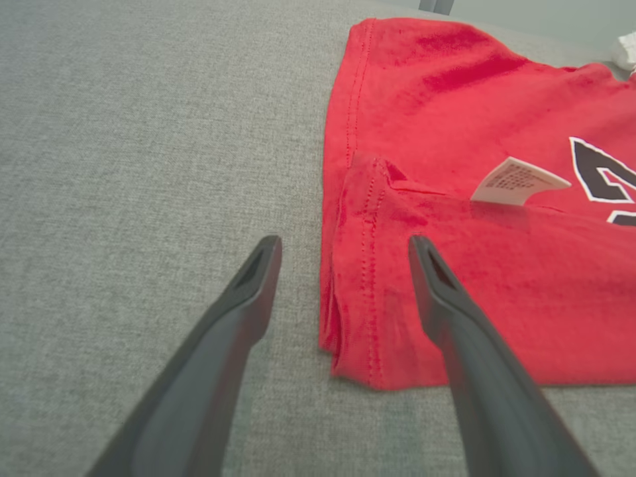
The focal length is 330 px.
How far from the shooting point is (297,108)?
18.4 cm

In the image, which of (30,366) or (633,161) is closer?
(30,366)

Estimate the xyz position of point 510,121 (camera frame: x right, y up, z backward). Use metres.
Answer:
(0.118, 0.072, -0.186)

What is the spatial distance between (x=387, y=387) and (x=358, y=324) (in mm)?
23

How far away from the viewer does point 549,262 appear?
5.05 inches

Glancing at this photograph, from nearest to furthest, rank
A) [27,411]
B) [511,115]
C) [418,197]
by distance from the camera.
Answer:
[27,411], [418,197], [511,115]

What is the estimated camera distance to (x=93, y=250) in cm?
12.8

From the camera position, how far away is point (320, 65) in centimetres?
21.5

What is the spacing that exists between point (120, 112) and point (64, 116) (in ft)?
0.089

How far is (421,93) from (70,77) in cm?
20.7

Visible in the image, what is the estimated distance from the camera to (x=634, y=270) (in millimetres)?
125

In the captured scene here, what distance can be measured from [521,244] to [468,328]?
0.082 metres

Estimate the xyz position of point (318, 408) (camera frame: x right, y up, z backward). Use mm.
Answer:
(1, -57, -110)

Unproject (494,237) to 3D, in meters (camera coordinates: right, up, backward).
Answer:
(0.076, 0.001, -0.133)

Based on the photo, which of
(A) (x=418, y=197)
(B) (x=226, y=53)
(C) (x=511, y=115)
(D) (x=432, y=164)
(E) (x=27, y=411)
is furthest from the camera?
(B) (x=226, y=53)

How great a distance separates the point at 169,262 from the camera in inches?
5.06

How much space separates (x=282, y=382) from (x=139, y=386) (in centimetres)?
4.6

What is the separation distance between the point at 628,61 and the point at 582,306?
0.975 feet

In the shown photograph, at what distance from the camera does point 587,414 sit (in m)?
0.115

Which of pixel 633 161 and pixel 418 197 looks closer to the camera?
pixel 418 197

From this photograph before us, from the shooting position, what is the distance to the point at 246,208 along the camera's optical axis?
14.3 centimetres

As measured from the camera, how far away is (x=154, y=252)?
0.426 ft
